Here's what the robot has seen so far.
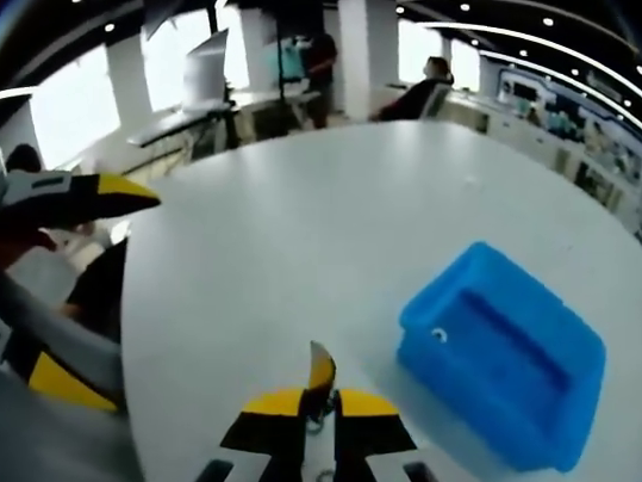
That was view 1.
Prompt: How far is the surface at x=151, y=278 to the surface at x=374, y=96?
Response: Estimated: 149.7 inches.

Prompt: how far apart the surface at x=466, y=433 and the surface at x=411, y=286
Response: roughly 5.7 inches

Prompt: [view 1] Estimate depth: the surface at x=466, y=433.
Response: Roughly 4.6 inches from the viewpoint.

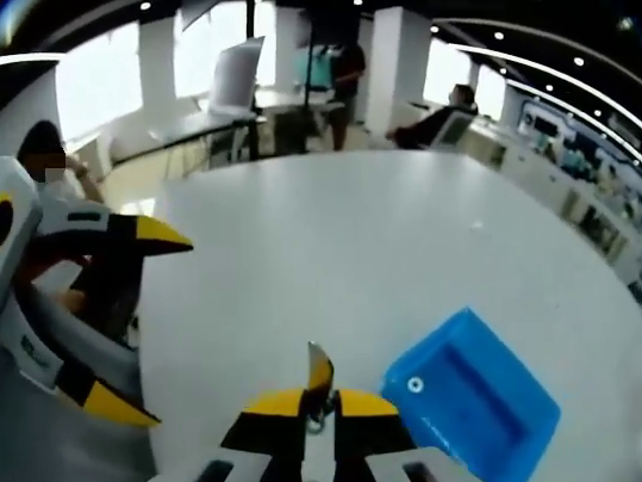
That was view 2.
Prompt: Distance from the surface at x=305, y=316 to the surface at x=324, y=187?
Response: I'd say 12.7 inches.

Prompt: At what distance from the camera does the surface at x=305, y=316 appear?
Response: I'd estimate 10.6 inches.

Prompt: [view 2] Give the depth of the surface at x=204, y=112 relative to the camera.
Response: Approximately 30.1 inches.

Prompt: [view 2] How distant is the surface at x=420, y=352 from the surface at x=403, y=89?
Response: 154.2 inches

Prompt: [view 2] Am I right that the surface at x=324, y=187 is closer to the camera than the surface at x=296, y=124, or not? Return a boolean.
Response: true

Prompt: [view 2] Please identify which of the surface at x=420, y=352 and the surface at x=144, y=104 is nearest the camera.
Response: Looks like the surface at x=420, y=352.

